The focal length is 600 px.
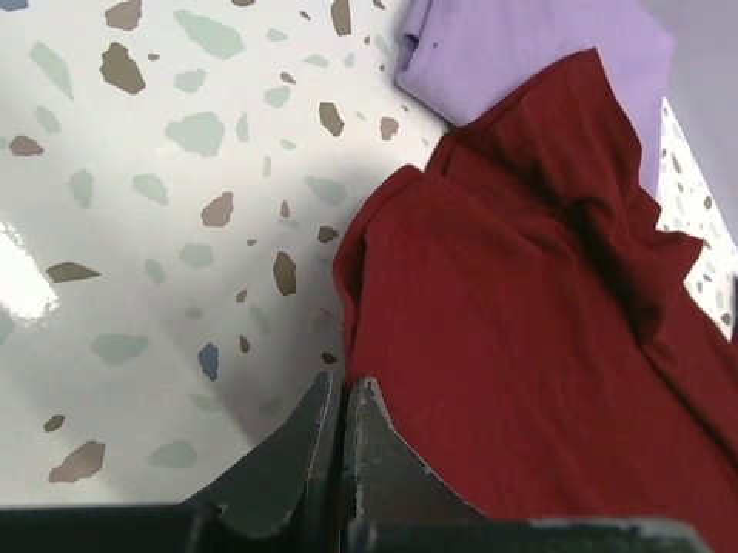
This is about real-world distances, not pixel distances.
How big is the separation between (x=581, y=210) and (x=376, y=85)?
0.161 m

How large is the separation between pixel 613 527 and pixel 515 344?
0.342 m

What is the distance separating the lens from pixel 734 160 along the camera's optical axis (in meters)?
0.586

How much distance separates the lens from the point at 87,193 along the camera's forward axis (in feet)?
0.793

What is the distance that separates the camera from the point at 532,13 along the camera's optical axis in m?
0.414

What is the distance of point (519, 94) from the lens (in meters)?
0.378

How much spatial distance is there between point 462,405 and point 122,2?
25.7cm

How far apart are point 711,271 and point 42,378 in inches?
21.75

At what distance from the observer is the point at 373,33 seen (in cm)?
35.1

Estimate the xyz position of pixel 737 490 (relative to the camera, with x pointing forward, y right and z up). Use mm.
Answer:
(488, 308, -179)

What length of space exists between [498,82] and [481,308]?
14.5cm

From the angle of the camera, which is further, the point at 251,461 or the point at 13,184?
the point at 13,184

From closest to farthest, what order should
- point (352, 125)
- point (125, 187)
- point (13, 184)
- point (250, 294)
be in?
point (13, 184) < point (125, 187) < point (250, 294) < point (352, 125)

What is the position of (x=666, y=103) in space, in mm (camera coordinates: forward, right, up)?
(562, 281, 163)

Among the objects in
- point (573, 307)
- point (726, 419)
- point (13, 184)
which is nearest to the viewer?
point (13, 184)

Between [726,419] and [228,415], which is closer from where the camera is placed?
[228,415]

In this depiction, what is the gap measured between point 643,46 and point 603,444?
1.055 feet

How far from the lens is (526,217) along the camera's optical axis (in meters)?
0.385

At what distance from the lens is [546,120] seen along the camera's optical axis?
38.5 cm

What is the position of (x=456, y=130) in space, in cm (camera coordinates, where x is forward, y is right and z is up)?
(36.7, 5.4, 8.9)

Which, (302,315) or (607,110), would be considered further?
(607,110)

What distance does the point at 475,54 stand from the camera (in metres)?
0.369

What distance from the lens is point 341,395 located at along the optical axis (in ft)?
0.411
